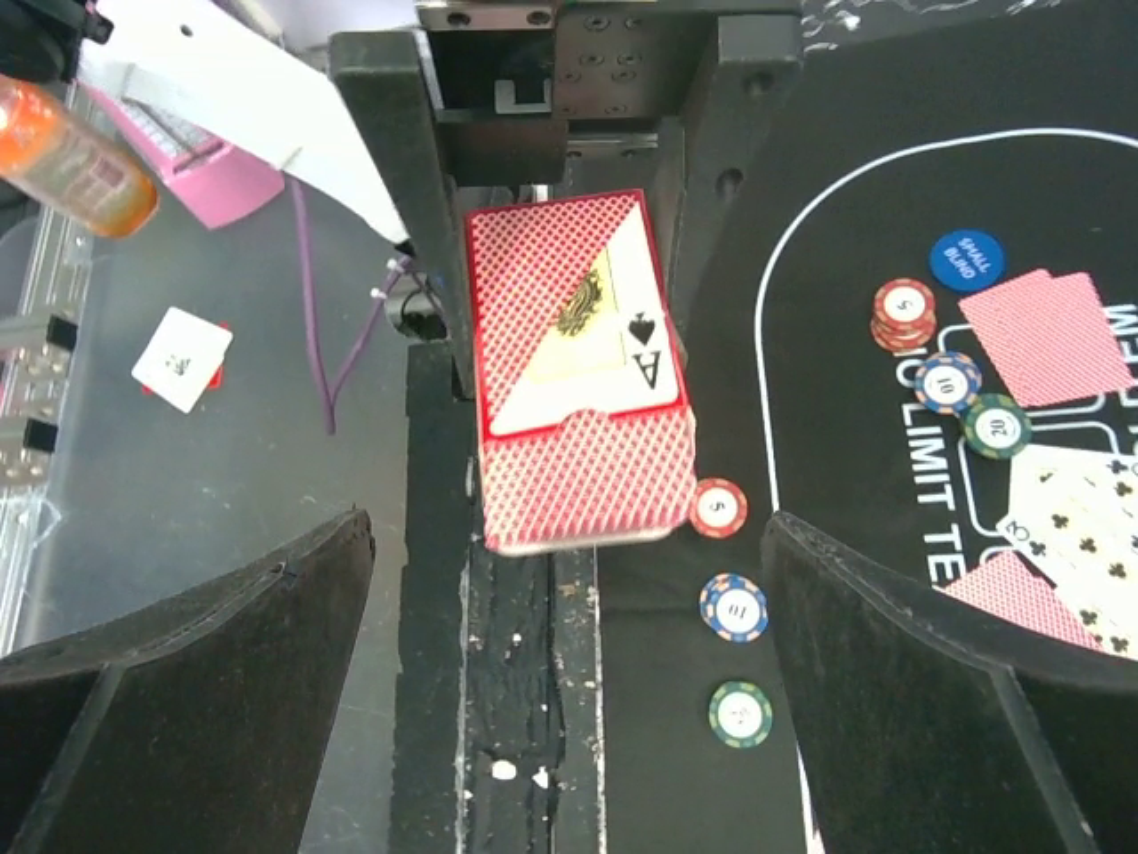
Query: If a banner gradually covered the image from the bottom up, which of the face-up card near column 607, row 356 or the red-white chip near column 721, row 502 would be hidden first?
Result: The red-white chip
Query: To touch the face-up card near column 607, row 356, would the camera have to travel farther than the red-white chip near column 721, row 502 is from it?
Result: No
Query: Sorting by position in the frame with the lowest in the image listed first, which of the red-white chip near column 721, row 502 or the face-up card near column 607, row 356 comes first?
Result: The red-white chip
